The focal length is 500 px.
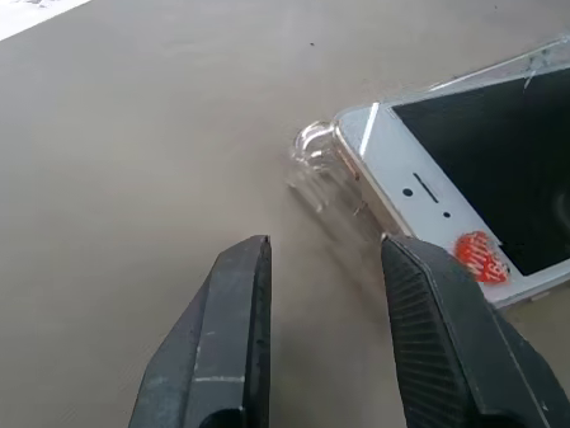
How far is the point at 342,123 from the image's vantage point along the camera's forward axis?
0.128 meters

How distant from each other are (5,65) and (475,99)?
0.135m

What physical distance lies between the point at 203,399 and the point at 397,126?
3.69 inches

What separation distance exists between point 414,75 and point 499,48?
0.034 meters

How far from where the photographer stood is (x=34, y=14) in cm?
15.8

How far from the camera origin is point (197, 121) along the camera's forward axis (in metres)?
0.139

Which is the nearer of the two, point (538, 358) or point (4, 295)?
point (538, 358)

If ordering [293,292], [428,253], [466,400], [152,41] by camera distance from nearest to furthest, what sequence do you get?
[466,400] → [428,253] → [293,292] → [152,41]

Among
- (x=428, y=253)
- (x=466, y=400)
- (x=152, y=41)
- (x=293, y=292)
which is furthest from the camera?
(x=152, y=41)

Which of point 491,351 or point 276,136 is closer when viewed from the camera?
point 491,351

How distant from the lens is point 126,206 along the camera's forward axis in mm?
119

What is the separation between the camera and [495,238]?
0.117 m

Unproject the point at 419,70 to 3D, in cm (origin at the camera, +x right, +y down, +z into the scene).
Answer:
(4.4, -4.7, 16.5)

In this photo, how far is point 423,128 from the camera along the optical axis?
13.2cm

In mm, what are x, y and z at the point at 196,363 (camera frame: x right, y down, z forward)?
(-11, 19, 63)

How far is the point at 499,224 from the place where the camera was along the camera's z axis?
12.0 cm

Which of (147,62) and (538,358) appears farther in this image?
(147,62)

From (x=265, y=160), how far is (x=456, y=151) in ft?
0.161

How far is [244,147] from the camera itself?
5.34 inches

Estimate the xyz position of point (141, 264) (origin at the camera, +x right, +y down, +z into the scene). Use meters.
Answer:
(-0.032, 0.011, 0.110)

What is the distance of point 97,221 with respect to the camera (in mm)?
115

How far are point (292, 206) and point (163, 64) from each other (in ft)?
0.203
